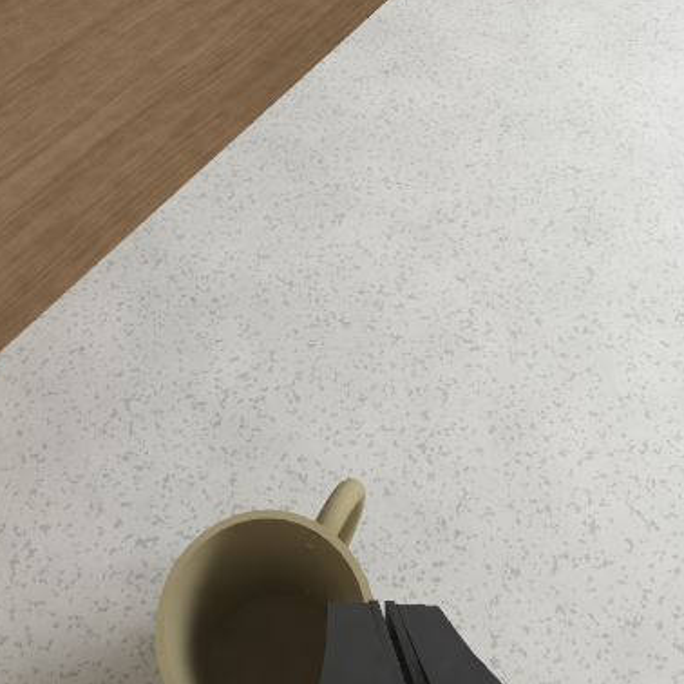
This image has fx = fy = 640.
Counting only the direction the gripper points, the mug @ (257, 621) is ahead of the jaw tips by 0.200 m.
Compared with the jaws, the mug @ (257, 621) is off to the left.
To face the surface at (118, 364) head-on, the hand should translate 0.116 m to the left and 0.019 m up.
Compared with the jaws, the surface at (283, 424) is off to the left.
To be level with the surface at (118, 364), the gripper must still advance 0.291 m.
